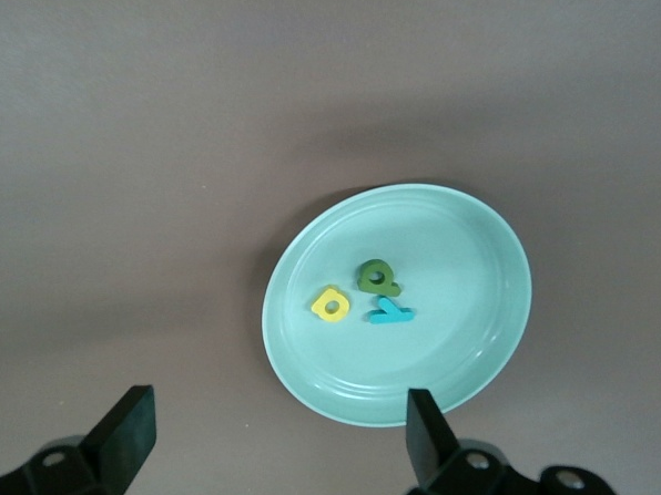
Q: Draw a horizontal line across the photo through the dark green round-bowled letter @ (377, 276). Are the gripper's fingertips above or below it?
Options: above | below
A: below
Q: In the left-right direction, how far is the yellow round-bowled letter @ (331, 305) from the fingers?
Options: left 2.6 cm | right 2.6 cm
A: right 2.6 cm
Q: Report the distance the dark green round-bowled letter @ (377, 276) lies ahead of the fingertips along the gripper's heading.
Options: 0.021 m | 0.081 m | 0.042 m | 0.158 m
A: 0.158 m
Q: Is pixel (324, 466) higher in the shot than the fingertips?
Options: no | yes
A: no
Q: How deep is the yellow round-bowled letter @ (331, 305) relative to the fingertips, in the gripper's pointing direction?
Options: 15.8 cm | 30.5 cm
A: 15.8 cm
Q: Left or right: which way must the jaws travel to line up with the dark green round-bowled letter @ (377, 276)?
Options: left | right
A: right
